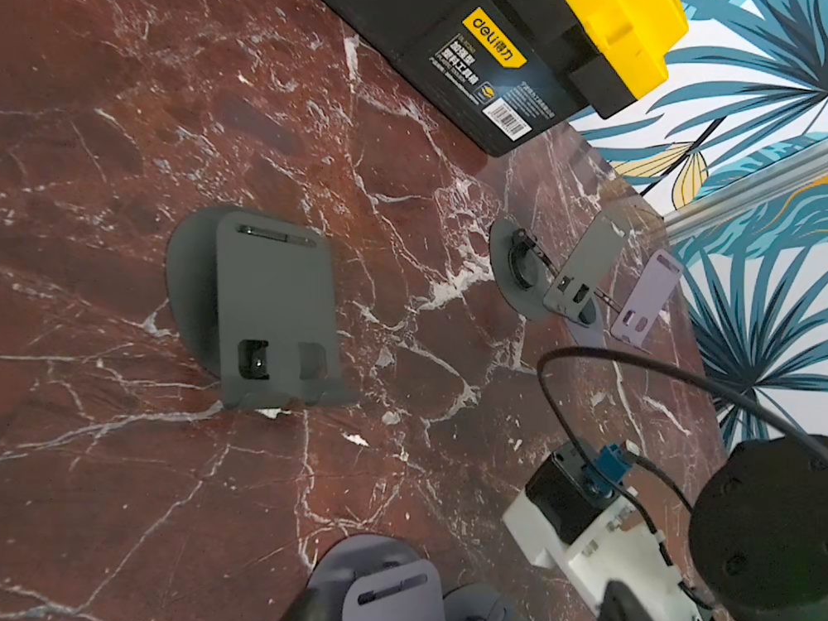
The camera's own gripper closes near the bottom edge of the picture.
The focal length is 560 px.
<question>State whether the dark grey phone stand at (251, 294) appears left or right of the gripper.
A: right B: left</question>
<answer>B</answer>
<question>How far does the hand need to go straight ahead to be even with the dark grey phone stand at (251, 294)?
A: 15.0 cm B: 3.7 cm C: 7.5 cm D: 30.2 cm</question>
<answer>A</answer>
